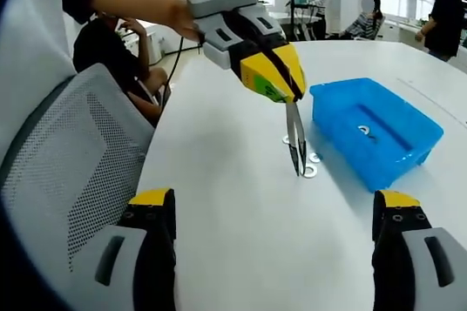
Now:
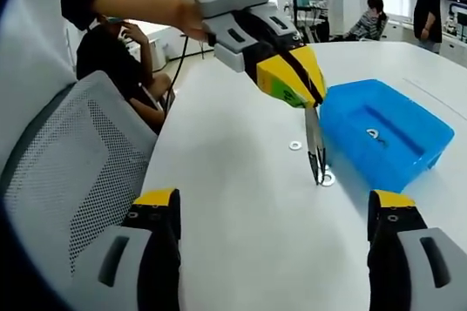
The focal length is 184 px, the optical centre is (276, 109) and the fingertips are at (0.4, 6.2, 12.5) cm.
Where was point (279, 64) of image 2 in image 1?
[261, 62]
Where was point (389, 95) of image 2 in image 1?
[381, 93]
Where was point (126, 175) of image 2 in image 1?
[124, 167]
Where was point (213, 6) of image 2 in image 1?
[203, 7]
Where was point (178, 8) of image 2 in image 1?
[171, 8]
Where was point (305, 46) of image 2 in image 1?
[288, 45]
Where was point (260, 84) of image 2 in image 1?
[244, 80]
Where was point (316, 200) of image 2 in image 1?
[300, 192]
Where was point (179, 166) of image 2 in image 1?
[174, 160]
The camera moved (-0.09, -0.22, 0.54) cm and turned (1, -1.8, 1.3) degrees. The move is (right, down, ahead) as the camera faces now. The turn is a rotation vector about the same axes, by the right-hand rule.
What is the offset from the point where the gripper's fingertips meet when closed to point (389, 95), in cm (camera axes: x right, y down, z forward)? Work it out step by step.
Match in image 1: (381, 93)
Lens distortion: too large to triangulate
Estimated depth ≈ 25.0 cm
Right of the camera ≈ 17.6 cm
Down from the camera ≈ -2.2 cm
Offset = (right, down, depth) - fingertips = (17.6, -2.2, 25.0) - (0.4, 6.2, 12.5) = (17.2, -8.4, 12.5) cm
Between the fingers? no
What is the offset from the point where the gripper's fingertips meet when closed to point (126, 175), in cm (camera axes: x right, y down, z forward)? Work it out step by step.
Match in image 1: (124, 167)
Lens distortion: too large to triangulate
Estimated depth ≈ 18.4 cm
Right of the camera ≈ -21.3 cm
Down from the camera ≈ 9.4 cm
Offset = (right, down, depth) - fingertips = (-21.3, 9.4, 18.4) - (0.4, 6.2, 12.5) = (-21.7, 3.2, 5.9) cm
Between the fingers? no
